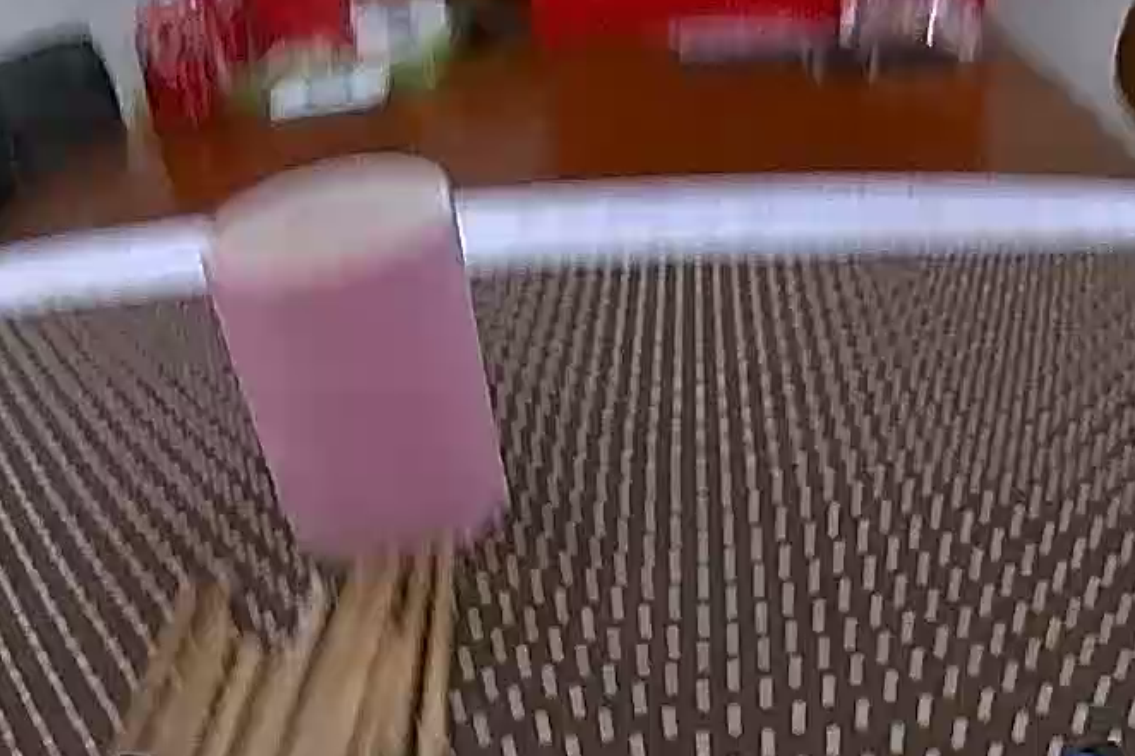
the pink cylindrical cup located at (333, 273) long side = 14 cm
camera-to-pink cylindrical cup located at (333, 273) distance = 29 cm
